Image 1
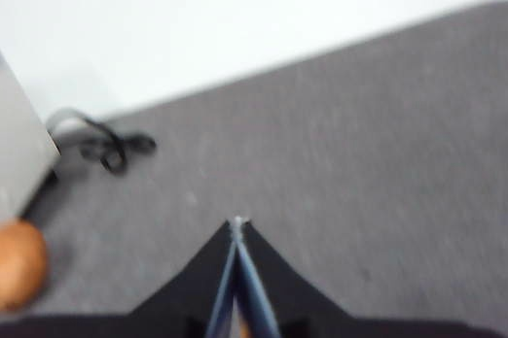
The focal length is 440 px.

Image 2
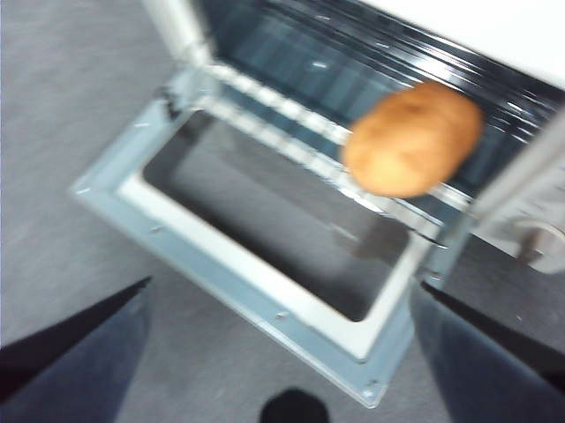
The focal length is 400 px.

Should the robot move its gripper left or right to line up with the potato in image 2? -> Right
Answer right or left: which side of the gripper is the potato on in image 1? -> Left
